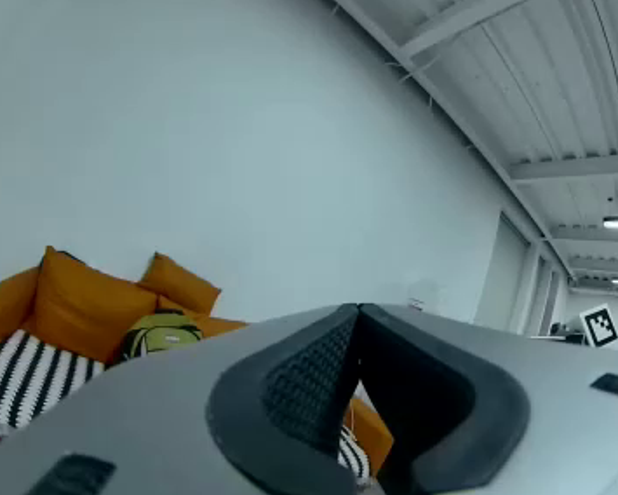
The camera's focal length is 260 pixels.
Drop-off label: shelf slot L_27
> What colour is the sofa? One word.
Orange
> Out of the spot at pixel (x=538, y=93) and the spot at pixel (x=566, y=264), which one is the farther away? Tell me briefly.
The spot at pixel (x=566, y=264).
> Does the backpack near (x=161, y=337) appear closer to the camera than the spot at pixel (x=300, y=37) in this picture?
Yep
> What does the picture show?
A tilted view past a gripper toward a white wall, with an orange sofa holding cushions and a green backpack.
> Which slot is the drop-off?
Shelf slot L_27
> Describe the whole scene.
A gripper with dark fingers fills the lower part of the view in a room with a large, pale wall and a white beamed ceiling. On the left is an orange sofa with cushions, a green and dark backpack and a black-and-white patterned fabric. On the right are window-like openings and a black-and-white square marker.
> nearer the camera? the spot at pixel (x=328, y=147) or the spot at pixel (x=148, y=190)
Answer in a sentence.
The nearer one is the spot at pixel (x=148, y=190).
